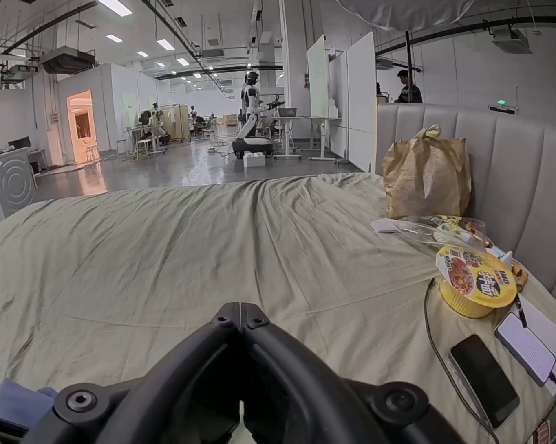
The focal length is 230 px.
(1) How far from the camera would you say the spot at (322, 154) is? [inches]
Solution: Its depth is about 148.8 in.
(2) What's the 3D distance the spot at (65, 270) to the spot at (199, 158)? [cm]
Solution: Roughly 437.4 cm.
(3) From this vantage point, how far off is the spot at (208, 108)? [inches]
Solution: Somewhere near 247.6 in.
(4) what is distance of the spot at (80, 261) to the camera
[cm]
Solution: The spot at (80, 261) sits about 42.2 cm away.
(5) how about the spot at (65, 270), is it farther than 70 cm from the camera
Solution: nope
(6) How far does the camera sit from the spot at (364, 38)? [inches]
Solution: About 82.5 in.
